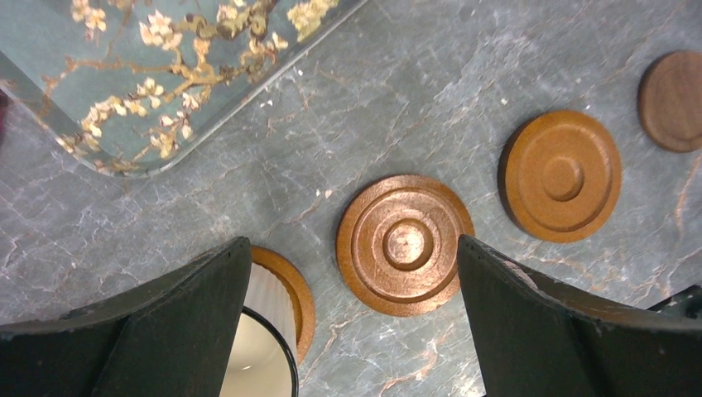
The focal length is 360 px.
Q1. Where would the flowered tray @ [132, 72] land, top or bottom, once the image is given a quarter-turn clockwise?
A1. top

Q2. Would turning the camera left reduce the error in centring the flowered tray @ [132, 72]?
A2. yes

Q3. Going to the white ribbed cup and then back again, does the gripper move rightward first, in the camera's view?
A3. no

